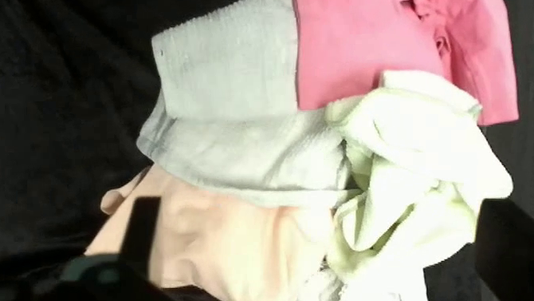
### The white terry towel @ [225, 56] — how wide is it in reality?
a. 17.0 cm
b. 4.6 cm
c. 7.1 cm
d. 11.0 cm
d

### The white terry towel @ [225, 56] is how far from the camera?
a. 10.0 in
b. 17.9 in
b

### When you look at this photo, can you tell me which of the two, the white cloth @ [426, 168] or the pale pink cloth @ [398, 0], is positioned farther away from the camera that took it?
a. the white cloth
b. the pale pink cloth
b

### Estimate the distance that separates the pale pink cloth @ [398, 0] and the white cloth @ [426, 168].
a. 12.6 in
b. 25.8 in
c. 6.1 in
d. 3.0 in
c

